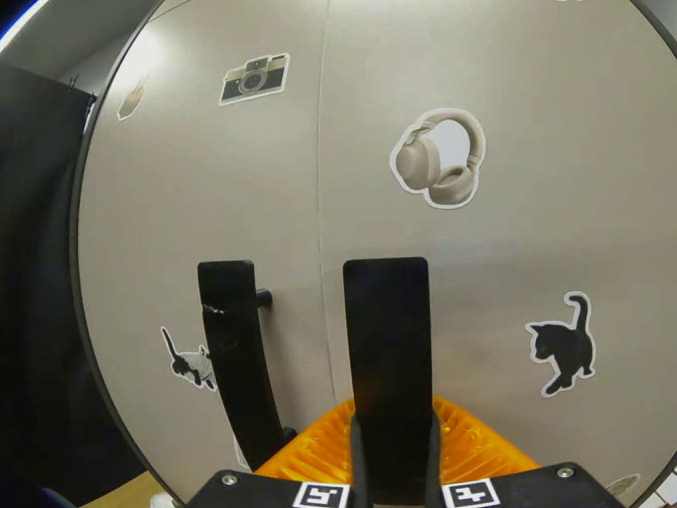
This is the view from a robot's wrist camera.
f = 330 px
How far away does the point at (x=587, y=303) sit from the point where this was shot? 4.7 inches
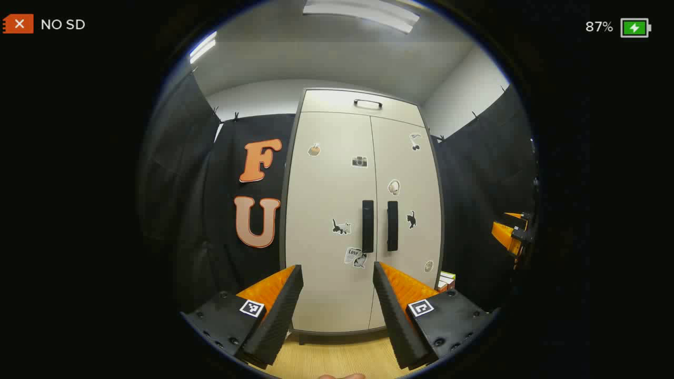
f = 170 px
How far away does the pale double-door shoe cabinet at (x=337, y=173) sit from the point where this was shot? 19.3 inches
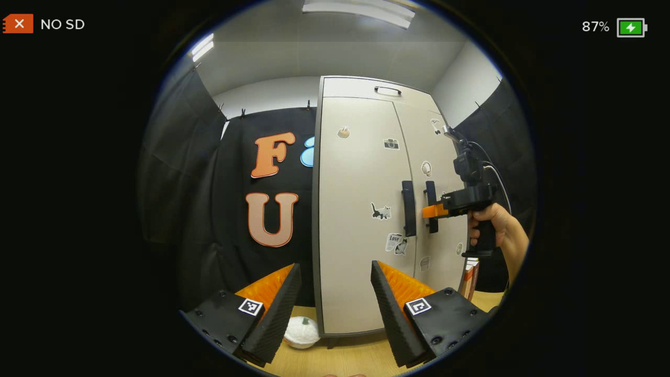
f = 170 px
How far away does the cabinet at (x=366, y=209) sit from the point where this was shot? 16.1 inches
